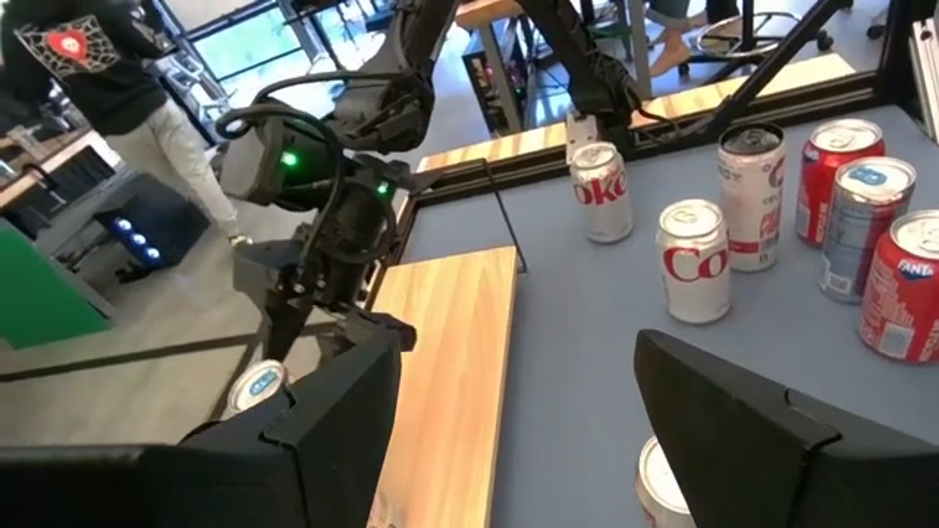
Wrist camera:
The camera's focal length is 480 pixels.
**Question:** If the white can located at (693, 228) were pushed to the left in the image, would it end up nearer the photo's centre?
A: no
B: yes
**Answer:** B

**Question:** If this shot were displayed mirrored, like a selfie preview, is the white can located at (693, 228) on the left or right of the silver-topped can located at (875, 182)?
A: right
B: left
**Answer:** A

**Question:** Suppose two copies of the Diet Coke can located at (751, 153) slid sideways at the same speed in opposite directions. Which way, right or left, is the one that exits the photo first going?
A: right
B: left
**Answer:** A

